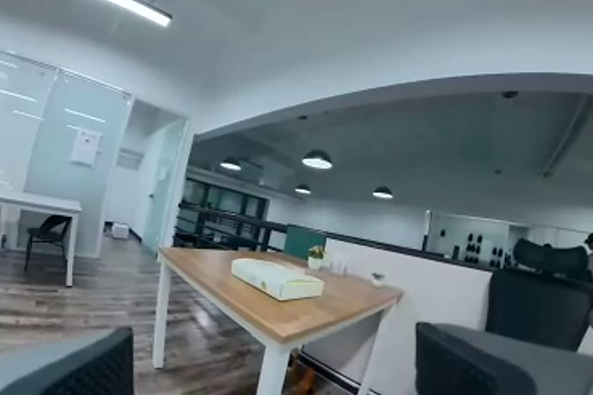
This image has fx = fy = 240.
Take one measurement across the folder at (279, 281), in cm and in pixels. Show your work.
Real size ≈ 37.9 cm
Edges: (231, 273), (321, 289)
Size in the image = sqrt((321 - 231)^2 + (289 - 273)^2) = 91 px
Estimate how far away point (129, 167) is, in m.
4.883
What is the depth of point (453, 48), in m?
1.255
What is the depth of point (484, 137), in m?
3.563
